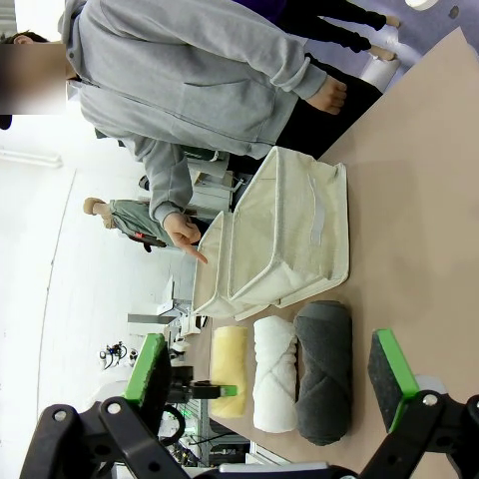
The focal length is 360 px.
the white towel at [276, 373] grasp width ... 7.4 centimeters.
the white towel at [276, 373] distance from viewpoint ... 61.8 centimeters.
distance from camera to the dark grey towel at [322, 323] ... 50.8 centimeters.
